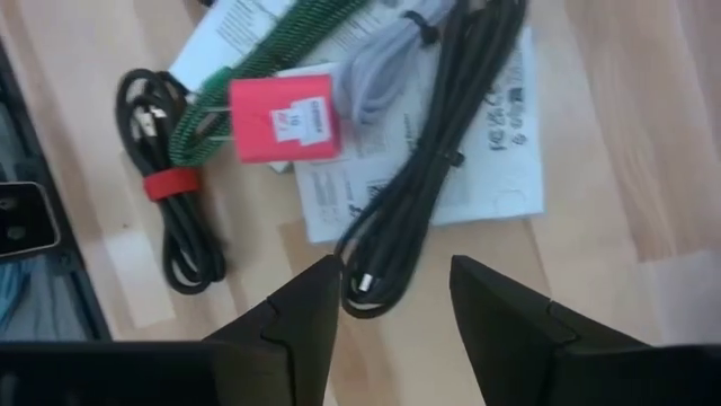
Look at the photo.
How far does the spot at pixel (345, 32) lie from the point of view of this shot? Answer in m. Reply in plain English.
Somewhere near 0.177 m.

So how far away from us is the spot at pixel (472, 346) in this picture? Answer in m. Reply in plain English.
It's roughly 0.090 m from the lens.

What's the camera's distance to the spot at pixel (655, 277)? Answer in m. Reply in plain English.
Its depth is about 0.178 m.

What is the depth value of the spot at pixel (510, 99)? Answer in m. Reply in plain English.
About 0.162 m.

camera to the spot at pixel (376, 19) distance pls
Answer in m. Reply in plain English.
It's about 0.174 m away.

